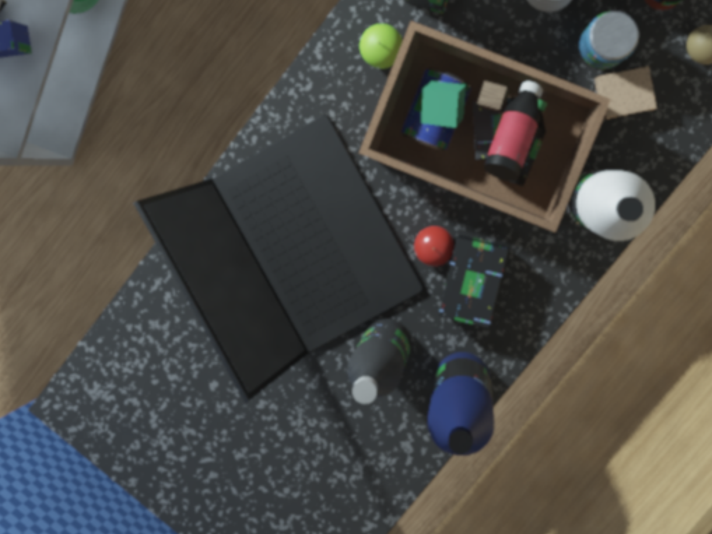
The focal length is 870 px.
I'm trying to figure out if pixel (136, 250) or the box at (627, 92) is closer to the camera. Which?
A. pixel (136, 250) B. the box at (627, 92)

B

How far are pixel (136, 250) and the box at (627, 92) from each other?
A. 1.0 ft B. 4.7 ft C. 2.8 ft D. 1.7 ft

B

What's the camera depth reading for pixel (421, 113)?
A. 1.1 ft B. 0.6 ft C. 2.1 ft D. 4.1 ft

D

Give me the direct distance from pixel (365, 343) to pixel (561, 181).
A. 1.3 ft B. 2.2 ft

A

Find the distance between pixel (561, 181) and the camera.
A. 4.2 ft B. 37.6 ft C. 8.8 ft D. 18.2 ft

A

